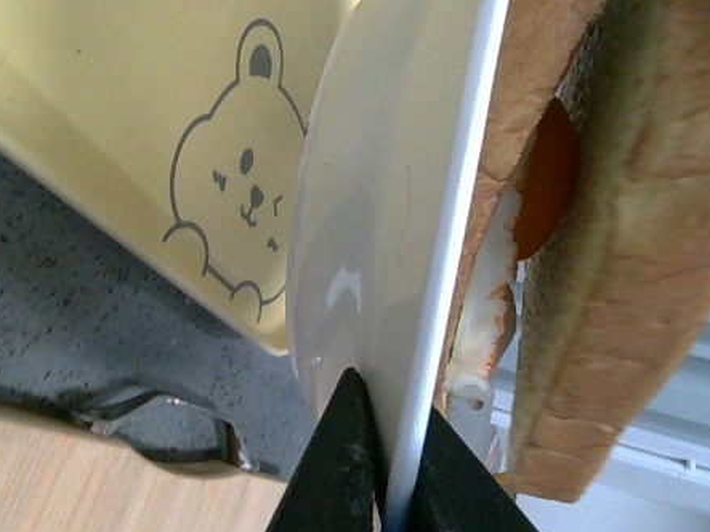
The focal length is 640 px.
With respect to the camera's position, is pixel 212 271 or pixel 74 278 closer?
pixel 74 278

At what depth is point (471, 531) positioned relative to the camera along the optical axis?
6.7 cm

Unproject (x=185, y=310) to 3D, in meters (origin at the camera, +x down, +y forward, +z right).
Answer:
(0.015, 0.209, -0.057)

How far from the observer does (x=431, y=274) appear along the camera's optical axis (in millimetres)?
75

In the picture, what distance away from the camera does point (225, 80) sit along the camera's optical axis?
20.4 centimetres

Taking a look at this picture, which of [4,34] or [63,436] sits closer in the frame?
[4,34]

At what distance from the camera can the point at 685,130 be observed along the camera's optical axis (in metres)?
0.093

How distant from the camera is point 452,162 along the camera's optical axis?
7.3cm

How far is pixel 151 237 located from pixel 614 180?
123 millimetres

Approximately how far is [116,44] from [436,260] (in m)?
0.122

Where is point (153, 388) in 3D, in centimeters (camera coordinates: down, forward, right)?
(3.9, 20.1, -6.5)

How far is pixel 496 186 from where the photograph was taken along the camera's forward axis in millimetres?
96

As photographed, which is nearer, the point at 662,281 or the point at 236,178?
the point at 662,281

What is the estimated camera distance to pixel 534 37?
8.5 cm

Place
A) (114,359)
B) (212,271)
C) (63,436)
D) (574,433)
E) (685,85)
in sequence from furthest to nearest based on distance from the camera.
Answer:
(212,271) → (114,359) → (63,436) → (574,433) → (685,85)

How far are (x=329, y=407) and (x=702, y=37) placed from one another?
7.0 centimetres

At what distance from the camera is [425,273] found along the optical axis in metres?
0.076

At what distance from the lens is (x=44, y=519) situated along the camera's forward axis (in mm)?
147

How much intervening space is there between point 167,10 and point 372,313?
0.126 metres

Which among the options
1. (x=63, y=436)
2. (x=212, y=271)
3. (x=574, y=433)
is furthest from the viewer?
(x=212, y=271)

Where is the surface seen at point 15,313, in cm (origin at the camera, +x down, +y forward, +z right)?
(1.1, 14.6, -8.0)

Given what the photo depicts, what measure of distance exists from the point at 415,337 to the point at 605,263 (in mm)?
43

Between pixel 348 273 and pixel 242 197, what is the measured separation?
0.132 meters
